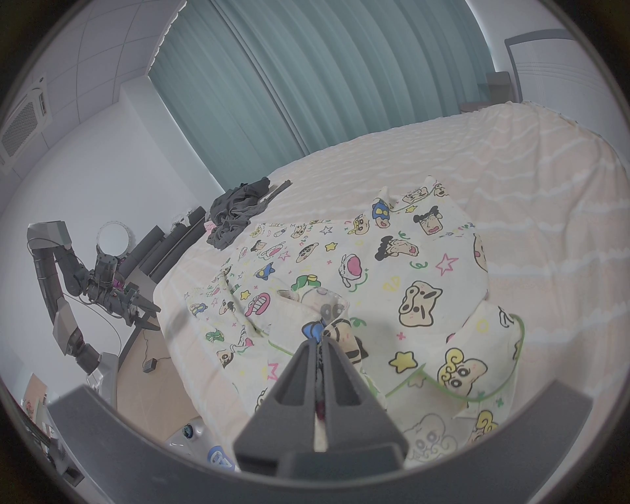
**Question:** please estimate depth for the spot at [391, 103]
A rough figure will do.
**Answer:** About 95 cm

**Question:** Compare the spot at [191, 155] with the spot at [226, 358]: which one is closer to the camera?
**Answer:** The spot at [226, 358]

**Question:** Check whether the spot at [235, 114] lies at a greater depth than the spot at [236, 329].
**Answer:** Yes

**Question:** Quick one: depth of the spot at [193, 198]? A rough figure will do.
**Answer:** About 208 cm

**Question:** What's the depth of the spot at [320, 259] in this frame? A rough figure will do.
**Answer:** About 29 cm

**Question:** Estimate, in the real 3D scene, the distance from the spot at [235, 114] to the spot at [191, 155]. A rough figure will do.
**Answer:** About 108 cm

**Question:** Roughly how far is the spot at [320, 259] from the spot at [236, 329] in the actual scene? A rough figure will do.
**Answer:** About 18 cm

